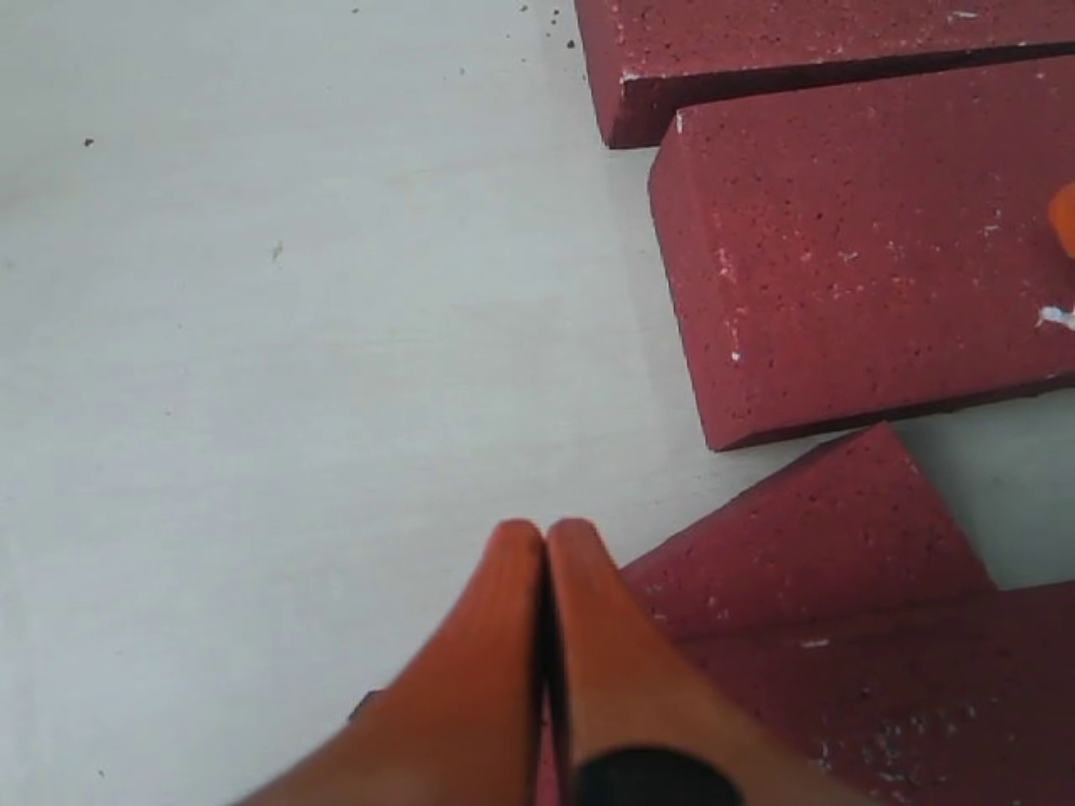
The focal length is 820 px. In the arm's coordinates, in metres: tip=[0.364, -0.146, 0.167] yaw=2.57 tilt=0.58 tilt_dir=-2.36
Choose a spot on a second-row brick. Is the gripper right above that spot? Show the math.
Second-row brick: pixel (874, 254)
Where the gripper would land: (467, 560)
Gap right in the image ≈ 0.132 m
Gap up in the image ≈ 0.103 m
Image right, in the arm's axes = (cos(yaw), sin(yaw)) = (cos(2.57), sin(2.57)) = (-0.841, 0.541)
Image up, in the arm's axes = (-sin(yaw), cos(yaw)) = (-0.541, -0.841)
Move = gap right × image right + gap up × image up = 0.132 × (-0.841, 0.541) + 0.103 × (-0.541, -0.841) = (-0.167, -0.015) m
Goal = tip + move = (0.364, -0.146) + (-0.167, -0.015) = (0.197, -0.161) m
Length of the move = √((-0.167)² + (-0.015)²) = 0.168 m
Lined up (within 0.02 m)? 0.168 ≥ 0.02, so no
